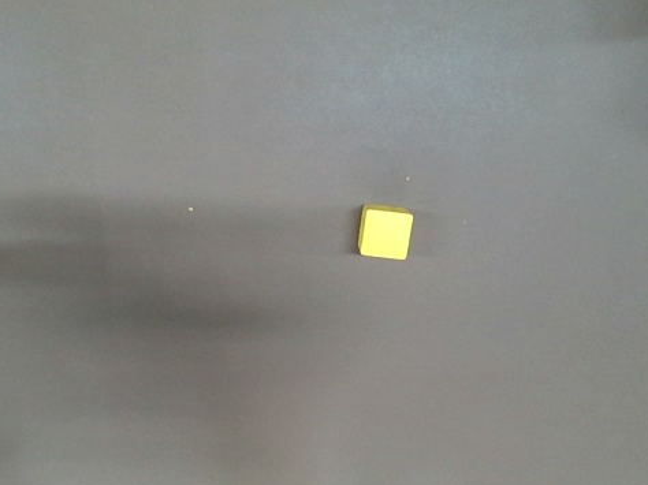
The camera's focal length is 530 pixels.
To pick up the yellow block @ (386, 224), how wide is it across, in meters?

0.053 m

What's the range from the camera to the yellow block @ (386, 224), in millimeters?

558 mm

